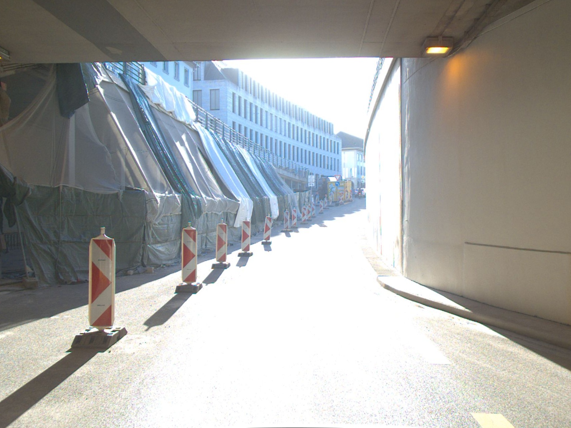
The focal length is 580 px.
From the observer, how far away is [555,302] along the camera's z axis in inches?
312

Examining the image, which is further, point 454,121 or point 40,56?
point 40,56

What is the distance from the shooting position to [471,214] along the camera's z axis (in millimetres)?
9876

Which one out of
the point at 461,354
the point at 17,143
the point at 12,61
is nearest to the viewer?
the point at 461,354

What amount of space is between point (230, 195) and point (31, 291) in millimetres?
16883

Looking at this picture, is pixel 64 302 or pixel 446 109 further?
pixel 446 109

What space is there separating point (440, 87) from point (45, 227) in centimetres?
856

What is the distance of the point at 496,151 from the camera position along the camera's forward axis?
9.23 m

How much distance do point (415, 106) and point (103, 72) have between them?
9.52m

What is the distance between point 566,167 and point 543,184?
370mm

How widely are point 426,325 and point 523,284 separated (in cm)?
166

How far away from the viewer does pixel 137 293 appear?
36.3 ft

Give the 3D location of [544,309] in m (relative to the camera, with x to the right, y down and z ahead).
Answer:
(3.67, 1.29, 8.14)

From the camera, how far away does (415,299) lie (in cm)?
1048

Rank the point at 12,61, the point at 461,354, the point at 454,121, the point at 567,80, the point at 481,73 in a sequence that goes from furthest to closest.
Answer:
the point at 12,61, the point at 454,121, the point at 481,73, the point at 567,80, the point at 461,354

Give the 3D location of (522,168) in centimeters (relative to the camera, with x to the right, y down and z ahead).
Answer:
(346, -63, 838)

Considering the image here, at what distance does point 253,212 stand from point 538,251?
76.7 feet

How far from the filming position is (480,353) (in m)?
6.49

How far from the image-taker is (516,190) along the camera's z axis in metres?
8.75

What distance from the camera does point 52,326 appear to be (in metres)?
7.86

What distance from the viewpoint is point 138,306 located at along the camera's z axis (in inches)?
377

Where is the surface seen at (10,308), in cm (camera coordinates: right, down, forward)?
(-433, 143, 915)
